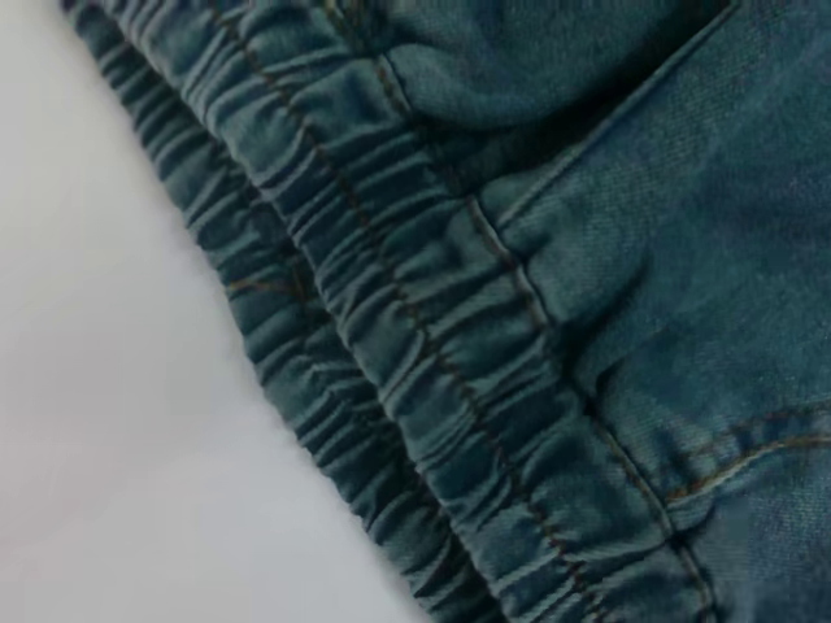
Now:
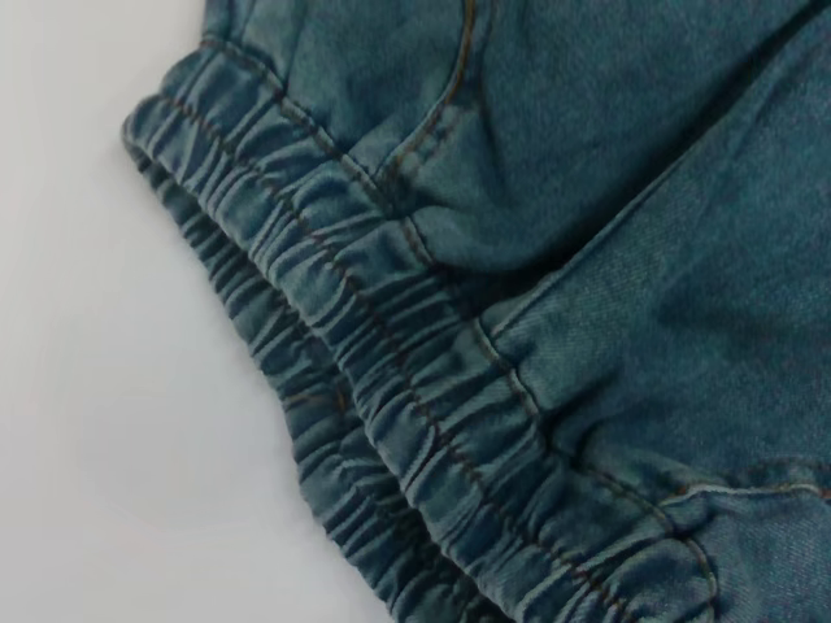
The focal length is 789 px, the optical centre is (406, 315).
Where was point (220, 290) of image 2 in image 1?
[147, 143]
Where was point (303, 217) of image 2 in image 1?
[251, 49]
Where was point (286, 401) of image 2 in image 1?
[231, 287]
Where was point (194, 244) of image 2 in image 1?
[114, 84]
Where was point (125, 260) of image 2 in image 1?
[26, 107]
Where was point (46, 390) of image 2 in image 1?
out of view
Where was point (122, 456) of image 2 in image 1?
[21, 354]
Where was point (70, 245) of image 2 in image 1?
out of view
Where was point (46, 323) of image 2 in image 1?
out of view
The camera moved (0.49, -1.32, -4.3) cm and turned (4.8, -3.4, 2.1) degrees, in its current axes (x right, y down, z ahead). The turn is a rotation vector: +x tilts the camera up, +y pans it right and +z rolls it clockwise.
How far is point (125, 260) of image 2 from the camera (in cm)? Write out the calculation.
Match in image 1: (26, 107)
Lens distortion: small
With the camera's turn undone = (26, 107) rotated by (-4.8, 3.4, -2.1) degrees = (82, 193)
Disparity in y = 193 - 260 = -67 px
Pixels from centre = 193 - 315 = -122 px
Depth = (focal length × move down - pixels from centre × move ahead) / disparity = (789 × (-1.32) - (-122) × (-4.3)) / (-67) = (-1041.48 - 524.6) / (-67) = -1566.08 / (-67) = 23.4 cm
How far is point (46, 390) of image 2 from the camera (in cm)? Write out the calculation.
Match in image 1: out of view, so can't triangulate
Depth ≈ 23.9 cm
